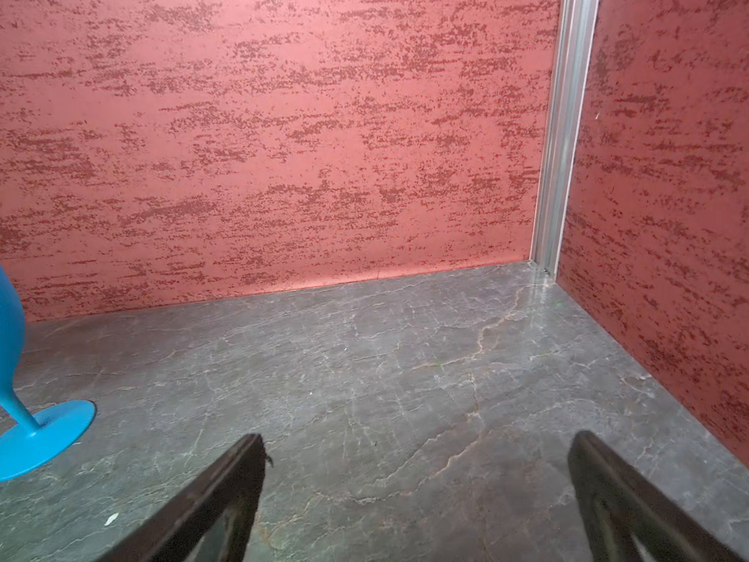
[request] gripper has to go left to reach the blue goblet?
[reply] yep
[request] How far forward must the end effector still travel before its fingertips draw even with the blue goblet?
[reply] 127 mm
